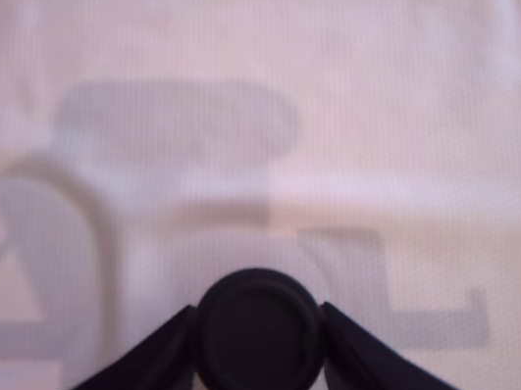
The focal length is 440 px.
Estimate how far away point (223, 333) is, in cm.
10.9
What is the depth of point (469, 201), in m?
0.168
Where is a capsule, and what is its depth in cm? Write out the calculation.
Position in the image: (260, 339)
Opposite edges: (195, 340), (324, 340)
Size in the image = 324 - 195 = 129 px
Physical size ≈ 3.2 cm
Depth = focal length × physical size / size in the image = 440 × 3.2 / 129 = 10.9 cm
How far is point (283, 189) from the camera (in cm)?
16.9
